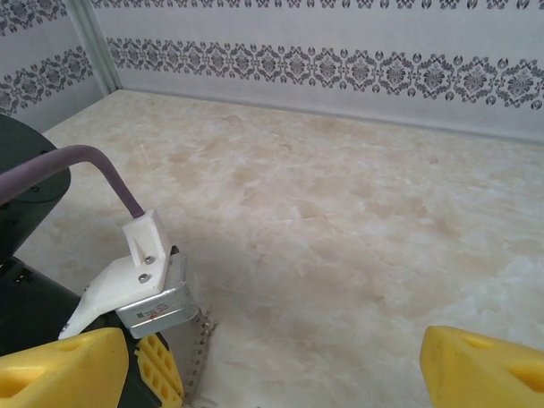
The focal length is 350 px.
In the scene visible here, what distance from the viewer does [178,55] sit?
76.8 cm

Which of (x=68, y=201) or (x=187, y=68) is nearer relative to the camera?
(x=68, y=201)

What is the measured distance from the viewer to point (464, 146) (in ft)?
1.74

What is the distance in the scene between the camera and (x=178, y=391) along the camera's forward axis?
25.7cm

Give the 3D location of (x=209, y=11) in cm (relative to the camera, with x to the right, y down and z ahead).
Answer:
(-11.8, -36.5, 67.0)

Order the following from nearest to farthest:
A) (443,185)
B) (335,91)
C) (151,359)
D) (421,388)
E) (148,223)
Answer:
(148,223) → (151,359) → (421,388) → (443,185) → (335,91)

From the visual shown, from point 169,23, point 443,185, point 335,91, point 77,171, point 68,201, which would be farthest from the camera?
point 169,23

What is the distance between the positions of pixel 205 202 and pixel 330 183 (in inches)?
6.98

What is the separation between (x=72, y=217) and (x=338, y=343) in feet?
1.32

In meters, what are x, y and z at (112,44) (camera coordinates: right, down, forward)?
(-0.380, -0.380, 0.839)

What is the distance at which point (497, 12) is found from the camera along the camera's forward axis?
18.68 inches

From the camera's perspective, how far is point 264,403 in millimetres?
286

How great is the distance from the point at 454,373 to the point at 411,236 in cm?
35.1

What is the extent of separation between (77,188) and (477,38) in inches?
25.20

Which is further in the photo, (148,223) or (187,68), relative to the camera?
(187,68)

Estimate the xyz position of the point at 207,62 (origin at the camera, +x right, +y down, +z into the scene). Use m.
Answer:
(-0.137, -0.298, 0.744)

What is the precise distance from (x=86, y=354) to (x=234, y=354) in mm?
267

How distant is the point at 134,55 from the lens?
32.64 inches

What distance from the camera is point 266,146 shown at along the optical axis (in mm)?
588

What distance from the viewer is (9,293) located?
0.638ft

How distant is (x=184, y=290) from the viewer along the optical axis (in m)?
0.20

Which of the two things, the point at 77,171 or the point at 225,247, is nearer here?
the point at 225,247

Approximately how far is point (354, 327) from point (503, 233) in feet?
0.70
